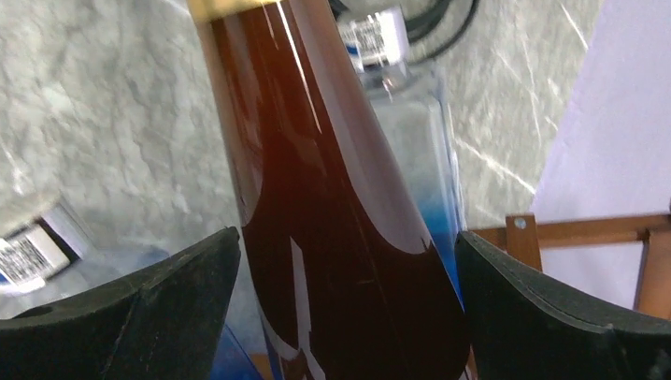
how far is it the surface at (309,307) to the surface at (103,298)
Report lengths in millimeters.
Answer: About 47 millimeters.
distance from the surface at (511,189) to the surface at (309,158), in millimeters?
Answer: About 351 millimeters.
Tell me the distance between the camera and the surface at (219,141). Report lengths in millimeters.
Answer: About 240 millimeters.
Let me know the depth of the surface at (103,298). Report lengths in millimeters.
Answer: About 87 millimeters.
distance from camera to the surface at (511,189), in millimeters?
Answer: About 396 millimeters.
